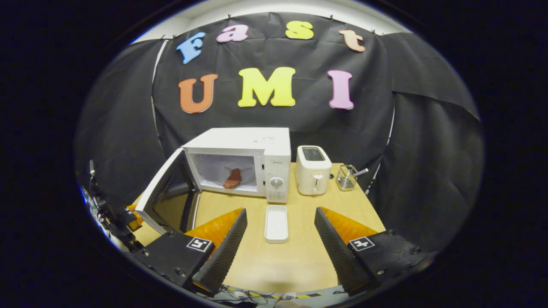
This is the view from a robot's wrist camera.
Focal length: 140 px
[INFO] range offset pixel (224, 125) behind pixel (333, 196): 32.5 cm
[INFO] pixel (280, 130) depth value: 63.6 cm
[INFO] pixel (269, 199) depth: 50.1 cm
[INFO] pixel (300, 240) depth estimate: 35.1 cm
